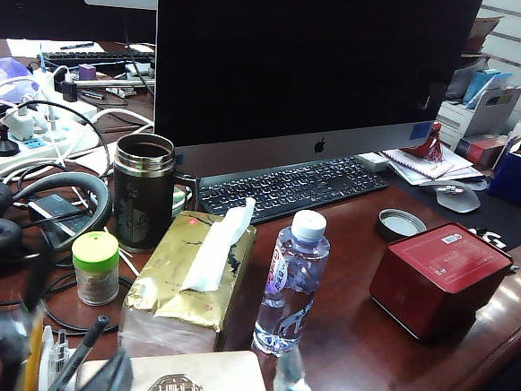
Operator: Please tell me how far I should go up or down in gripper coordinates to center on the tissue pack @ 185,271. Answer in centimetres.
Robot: 21.3 cm down.
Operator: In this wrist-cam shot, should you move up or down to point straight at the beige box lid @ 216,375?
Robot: Down.
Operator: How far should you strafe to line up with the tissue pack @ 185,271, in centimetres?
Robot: 5.5 cm left.
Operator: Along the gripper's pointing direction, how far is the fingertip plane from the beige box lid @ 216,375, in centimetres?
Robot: 15.7 cm.
